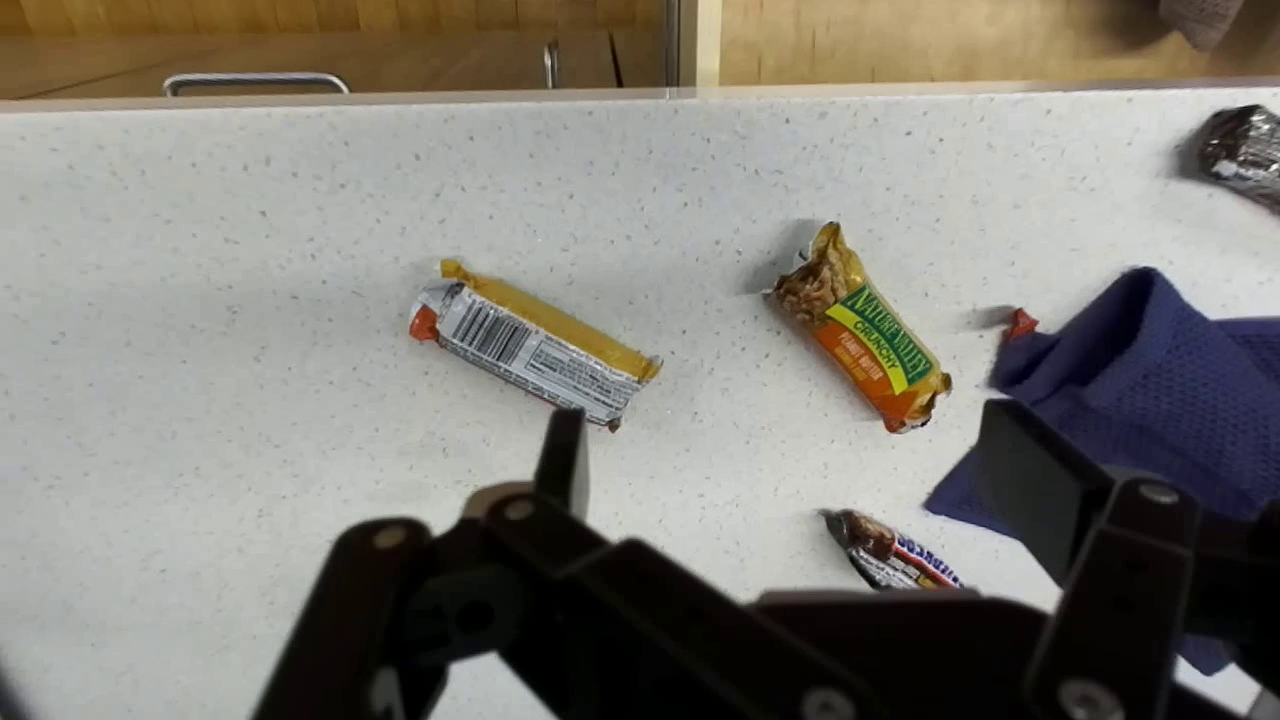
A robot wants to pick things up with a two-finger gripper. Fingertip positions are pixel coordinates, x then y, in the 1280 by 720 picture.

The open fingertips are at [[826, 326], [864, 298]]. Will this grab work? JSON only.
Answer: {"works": false, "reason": "too_narrow"}

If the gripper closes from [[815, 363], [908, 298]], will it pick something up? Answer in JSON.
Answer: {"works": true}

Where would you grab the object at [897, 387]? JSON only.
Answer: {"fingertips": [[812, 363], [907, 294]]}

